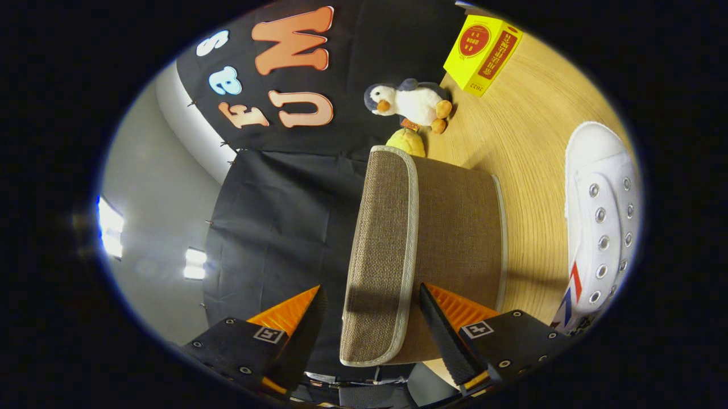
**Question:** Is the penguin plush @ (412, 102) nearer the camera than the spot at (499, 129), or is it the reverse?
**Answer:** spot at (499, 129)

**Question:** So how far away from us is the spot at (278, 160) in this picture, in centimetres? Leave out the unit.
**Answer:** 117

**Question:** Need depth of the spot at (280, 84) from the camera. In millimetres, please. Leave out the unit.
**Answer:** 540

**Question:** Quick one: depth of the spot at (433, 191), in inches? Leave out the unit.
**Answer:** 7

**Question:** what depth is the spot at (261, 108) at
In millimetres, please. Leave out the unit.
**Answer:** 705

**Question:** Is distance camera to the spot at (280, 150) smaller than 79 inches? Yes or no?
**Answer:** yes

